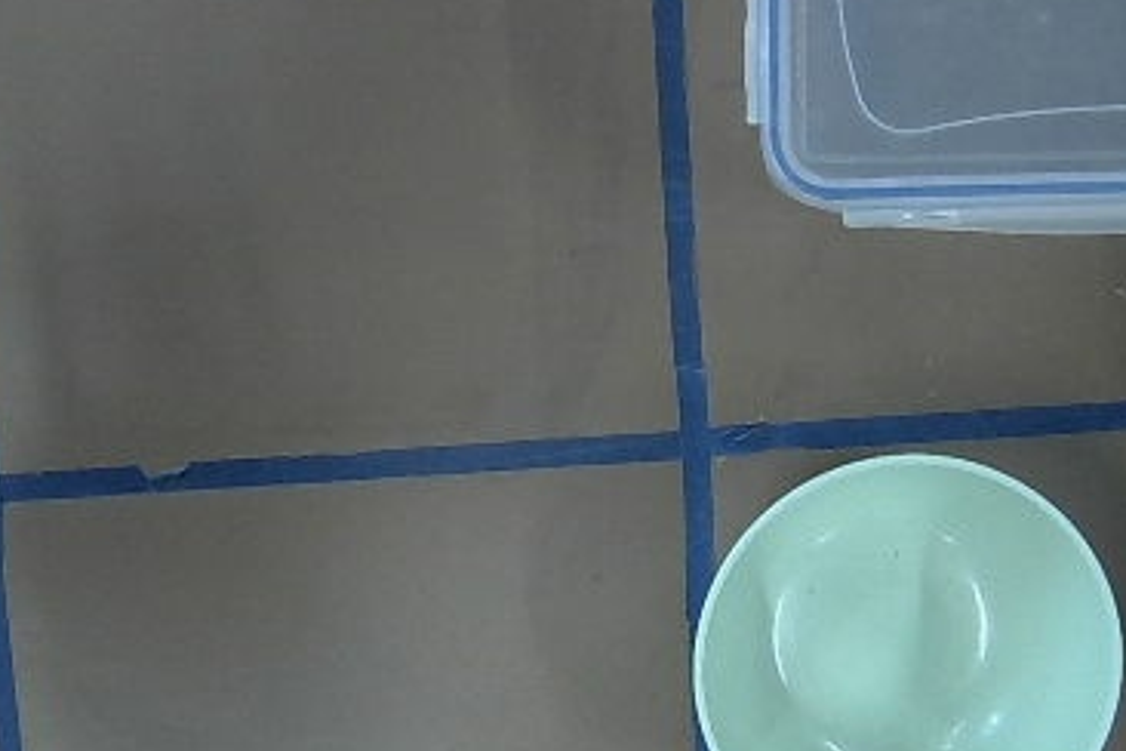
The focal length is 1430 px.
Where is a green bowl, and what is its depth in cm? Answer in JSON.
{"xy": [906, 663], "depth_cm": 49.4}
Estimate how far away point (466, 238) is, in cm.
47.9
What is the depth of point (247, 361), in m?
0.48
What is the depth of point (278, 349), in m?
0.48
